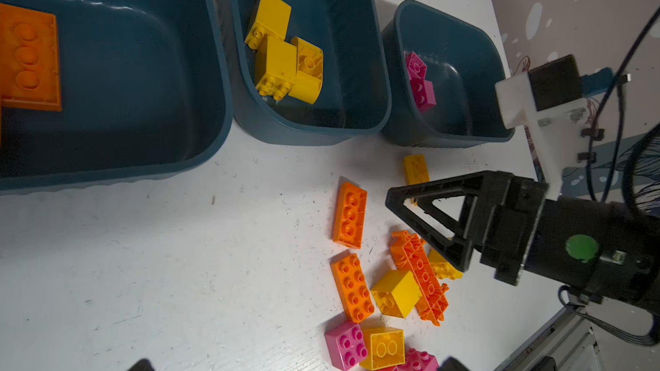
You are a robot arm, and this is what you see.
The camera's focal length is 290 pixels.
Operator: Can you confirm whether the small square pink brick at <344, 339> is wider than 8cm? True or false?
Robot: false
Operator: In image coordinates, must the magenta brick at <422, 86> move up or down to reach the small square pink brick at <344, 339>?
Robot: down
